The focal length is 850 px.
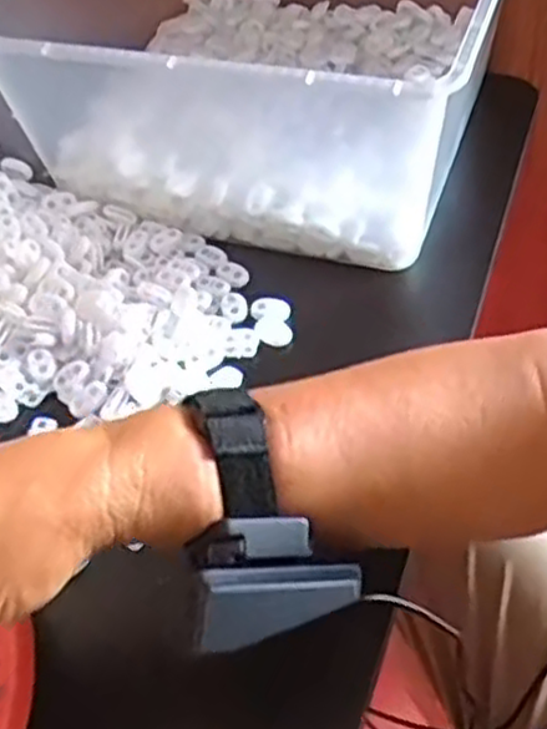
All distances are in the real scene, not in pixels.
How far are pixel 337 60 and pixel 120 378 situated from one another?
306 millimetres

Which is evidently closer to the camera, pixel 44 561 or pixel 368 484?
pixel 44 561

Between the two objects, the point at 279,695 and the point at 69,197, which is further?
the point at 69,197

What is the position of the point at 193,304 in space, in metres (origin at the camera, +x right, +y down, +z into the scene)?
(-0.047, -0.035, 0.497)

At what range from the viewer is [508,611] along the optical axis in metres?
0.569

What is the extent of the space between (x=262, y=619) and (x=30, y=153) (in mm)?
375

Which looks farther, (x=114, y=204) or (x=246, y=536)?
(x=114, y=204)

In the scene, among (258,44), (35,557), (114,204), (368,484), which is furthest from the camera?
(258,44)

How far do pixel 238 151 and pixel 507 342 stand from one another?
274mm

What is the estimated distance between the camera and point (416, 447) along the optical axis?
12.65 inches

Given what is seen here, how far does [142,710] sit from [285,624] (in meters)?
0.117

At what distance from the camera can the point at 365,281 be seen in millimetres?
526

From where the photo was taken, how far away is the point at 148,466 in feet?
0.969

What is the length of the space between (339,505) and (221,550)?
0.051 metres

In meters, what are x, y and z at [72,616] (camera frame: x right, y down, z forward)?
(-0.092, 0.115, 0.399)

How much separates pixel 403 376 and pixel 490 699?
1.070 feet

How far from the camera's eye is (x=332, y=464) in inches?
12.41

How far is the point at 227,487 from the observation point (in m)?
0.304

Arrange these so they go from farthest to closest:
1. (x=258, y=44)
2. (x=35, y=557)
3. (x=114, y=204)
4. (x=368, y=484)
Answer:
(x=258, y=44) → (x=114, y=204) → (x=368, y=484) → (x=35, y=557)

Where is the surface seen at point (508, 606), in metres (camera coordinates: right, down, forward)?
(0.156, 0.160, 0.570)

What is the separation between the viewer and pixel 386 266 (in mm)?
512

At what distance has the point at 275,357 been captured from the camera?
48.4 centimetres

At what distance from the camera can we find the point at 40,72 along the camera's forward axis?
19.70 inches
